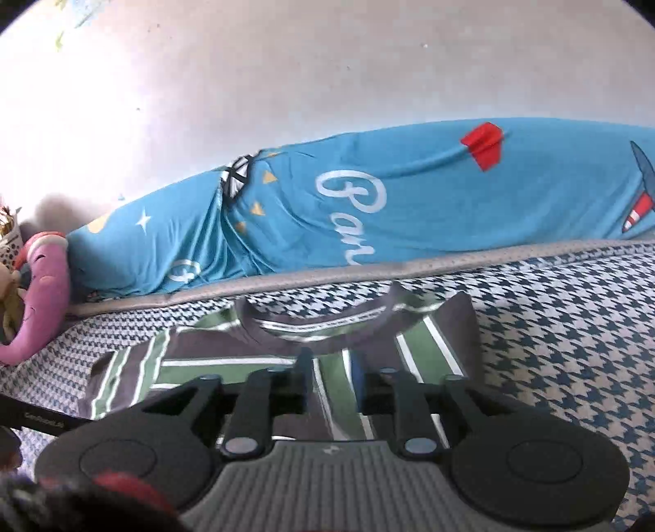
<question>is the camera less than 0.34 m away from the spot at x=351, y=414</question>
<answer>yes</answer>
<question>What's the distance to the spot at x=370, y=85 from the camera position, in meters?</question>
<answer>0.369 m</answer>
